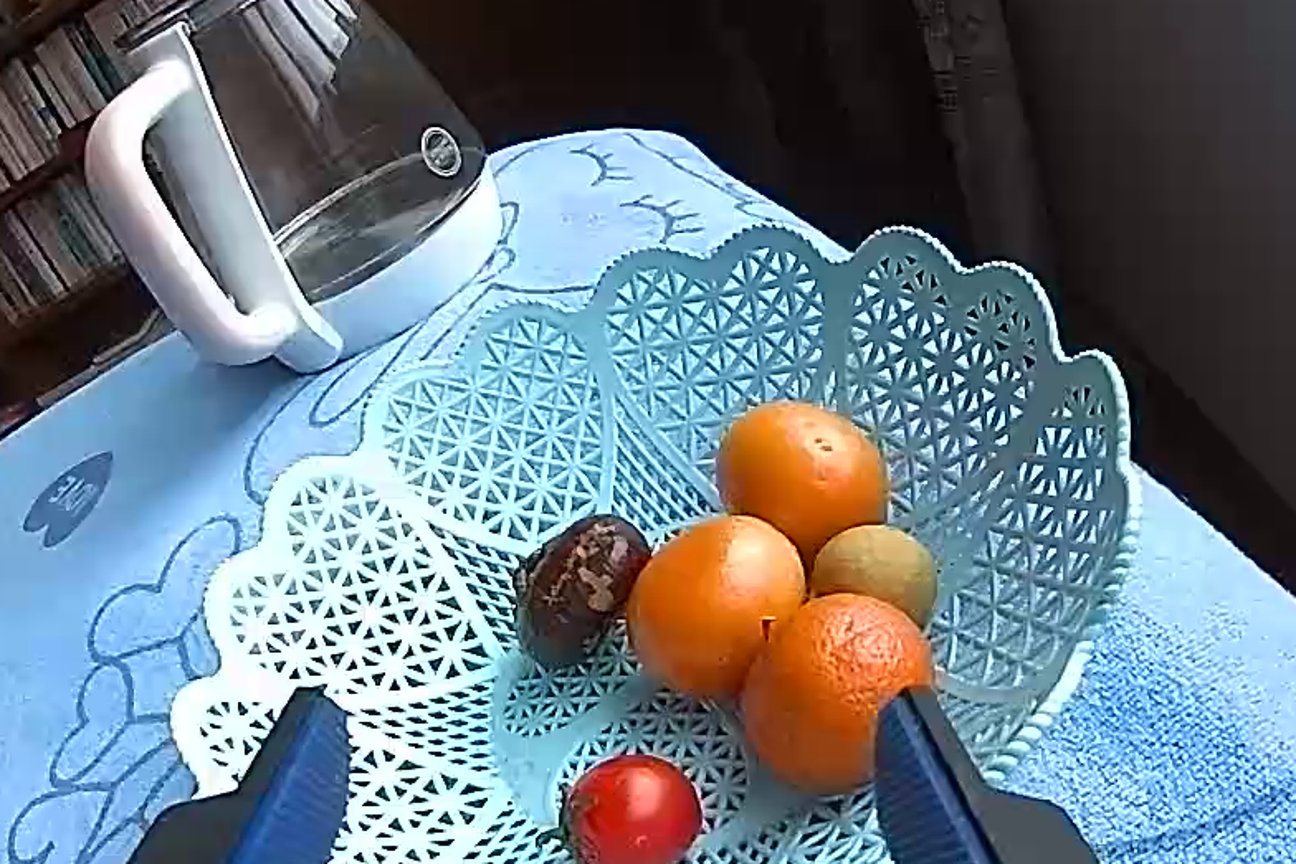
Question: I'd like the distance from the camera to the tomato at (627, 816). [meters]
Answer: 0.184 meters from the camera.

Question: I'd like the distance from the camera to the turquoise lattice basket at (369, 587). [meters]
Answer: 0.273 meters from the camera.

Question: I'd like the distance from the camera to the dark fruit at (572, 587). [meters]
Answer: 0.231 meters from the camera.

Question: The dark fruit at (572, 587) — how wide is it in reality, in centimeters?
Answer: Approximately 2.3 centimeters.

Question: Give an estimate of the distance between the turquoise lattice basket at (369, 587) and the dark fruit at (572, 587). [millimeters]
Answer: 71 millimeters or so.

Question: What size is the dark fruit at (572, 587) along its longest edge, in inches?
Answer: Roughly 1.5 inches.

